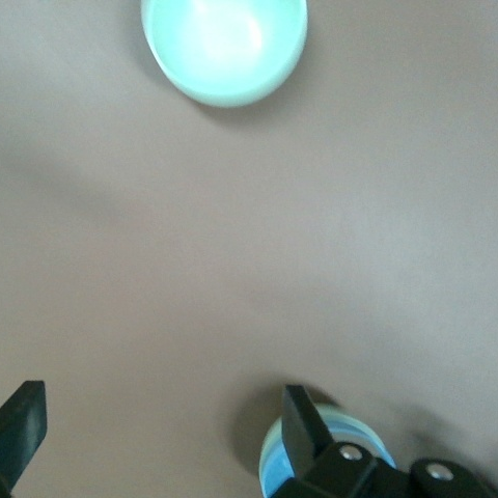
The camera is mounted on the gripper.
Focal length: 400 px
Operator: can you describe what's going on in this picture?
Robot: a plain, smooth surface is seen from above, with a round, shiny item cut off by the top edge. at the bottom, dark gripper fingers come in from both sides, and the right one partly covers another round item with blue on it. most of the middle is empty.
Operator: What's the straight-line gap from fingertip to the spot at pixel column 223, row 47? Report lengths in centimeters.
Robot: Roughly 33.3 cm
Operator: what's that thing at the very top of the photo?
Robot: looks like a mint bowl
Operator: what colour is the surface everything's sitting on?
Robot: greyish beige
